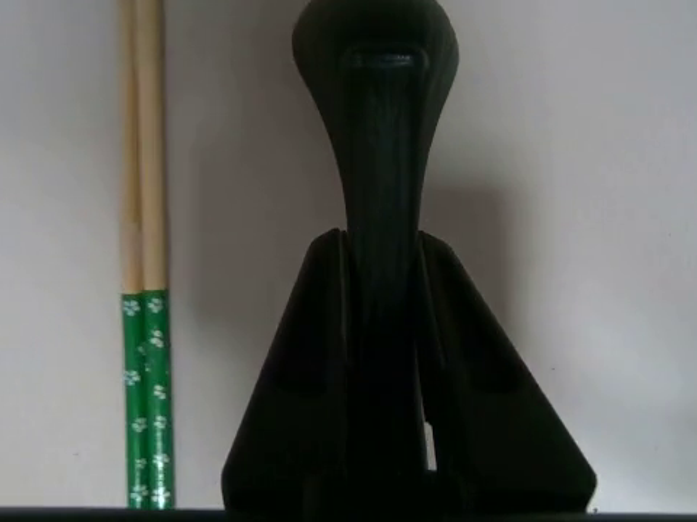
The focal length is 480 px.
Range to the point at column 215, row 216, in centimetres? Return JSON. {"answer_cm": 17.5}
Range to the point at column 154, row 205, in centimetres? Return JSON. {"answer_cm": 17.1}
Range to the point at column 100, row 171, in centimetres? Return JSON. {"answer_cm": 17.1}
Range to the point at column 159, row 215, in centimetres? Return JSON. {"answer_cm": 17.3}
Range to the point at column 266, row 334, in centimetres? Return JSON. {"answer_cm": 18.1}
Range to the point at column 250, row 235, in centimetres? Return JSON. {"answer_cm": 17.6}
